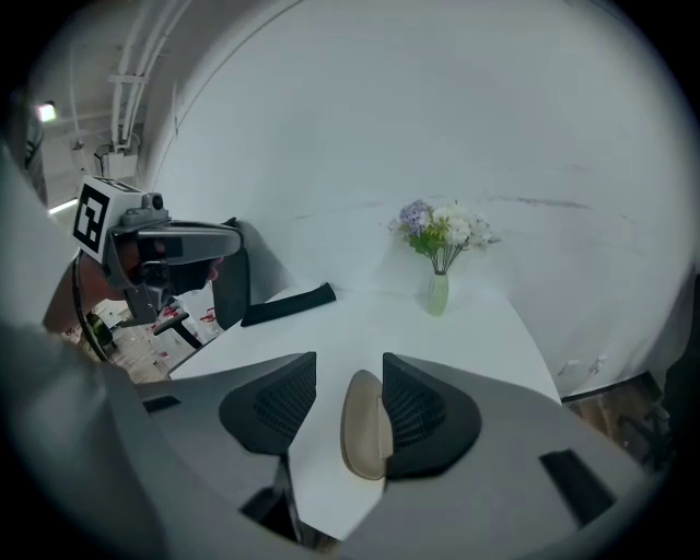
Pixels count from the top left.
> Can you tell if pixel (385, 248) is closer to the camera than pixel (463, 193)?
no
> Estimate the true distance between pixel (307, 135) and pixel (218, 173). Use a full sentence.
The direct distance between pixel (307, 135) and pixel (218, 173) works out to 64.0 cm.
> At what distance from the camera does pixel (307, 135) appear? Use a full sentence.
The distance between the lens and pixel (307, 135) is 45.1 cm.
> Give me the range from the camera to pixel (321, 226). Use a full sentence.
The depth of pixel (321, 226) is 58.6 cm.
> Tell me how far into the scene pixel (343, 150) sits, measured from the camera. Use a full sentence.
The range from the camera to pixel (343, 150) is 43.9 cm.
> Depth to pixel (218, 173), please. Use a full sentence.
In camera coordinates, pixel (218, 173) has a depth of 68.1 cm.
> Could you estimate how far pixel (314, 279) is from the camera? Use a full sentence.
Pixel (314, 279) is at a depth of 70.4 cm.
